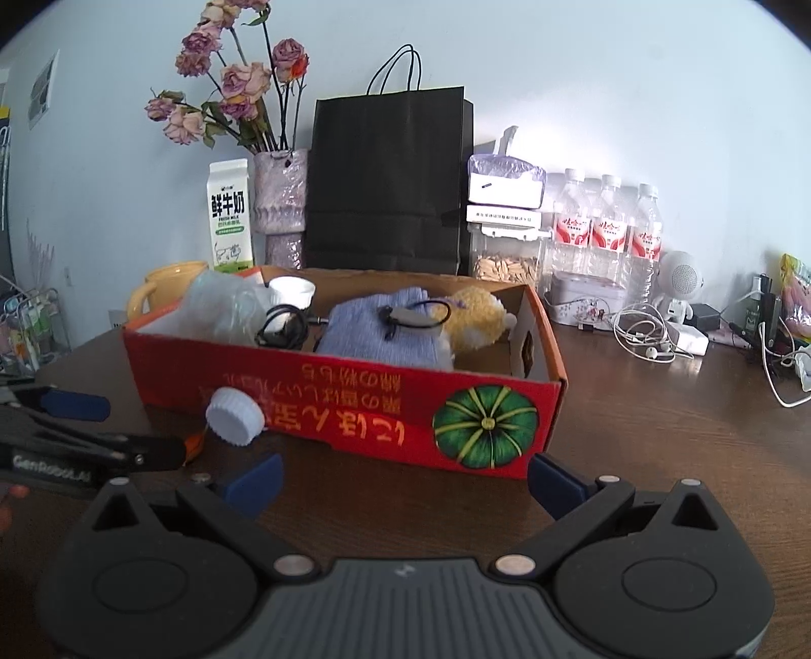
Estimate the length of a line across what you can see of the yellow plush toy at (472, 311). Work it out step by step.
Actual size ≈ 5.6 cm
Edges: (464, 288), (486, 346)
Size in pixels = √((486 - 464)² + (346 - 288)²) = 62 px
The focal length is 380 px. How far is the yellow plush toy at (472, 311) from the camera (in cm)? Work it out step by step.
Depth = focal length × actual size / size in pixels = 380 × 5.6 / 62 = 34.3 cm
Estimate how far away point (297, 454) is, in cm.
23.6
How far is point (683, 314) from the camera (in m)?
0.500
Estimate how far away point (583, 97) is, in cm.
45.2
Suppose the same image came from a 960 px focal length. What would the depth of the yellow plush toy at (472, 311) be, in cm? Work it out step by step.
Depth = focal length × actual size / size in pixels = 960 × 5.6 / 62 = 86.7 cm
